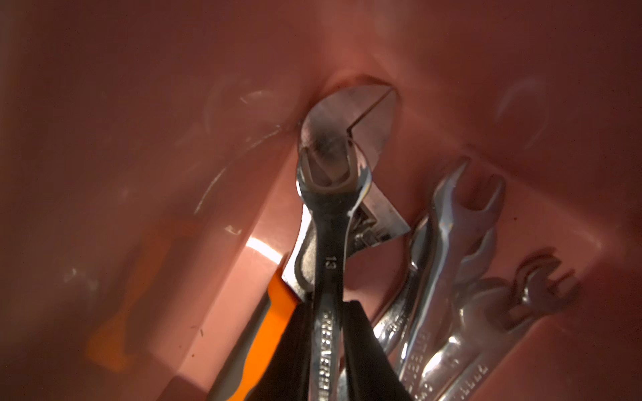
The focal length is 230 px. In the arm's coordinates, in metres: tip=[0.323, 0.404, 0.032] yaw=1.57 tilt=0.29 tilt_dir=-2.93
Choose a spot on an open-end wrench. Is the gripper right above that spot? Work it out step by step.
Open-end wrench: pixel (542, 298)
Going straight down, the gripper lands at: (330, 326)
Error right in the image ≈ 0.093 m
Error up in the image ≈ 0.008 m
Image right, in the arm's axes = (cos(yaw), sin(yaw)) = (cos(1.57), sin(1.57)) = (0.001, 1.000)
Image up, in the arm's axes = (-sin(yaw), cos(yaw)) = (-1.000, 0.001)
Move = error right · image right + error up · image up = 0.093 · (0.001, 1.000) + 0.008 · (-1.000, 0.001) = (-0.008, 0.093) m
New position = tip + move = (0.323, 0.404) + (-0.008, 0.093) = (0.315, 0.497) m
Distance to move = √((-0.008)² + 0.093²) = 0.093 m
Lined up (within 0.02 m)? 0.093 ≥ 0.02, so no
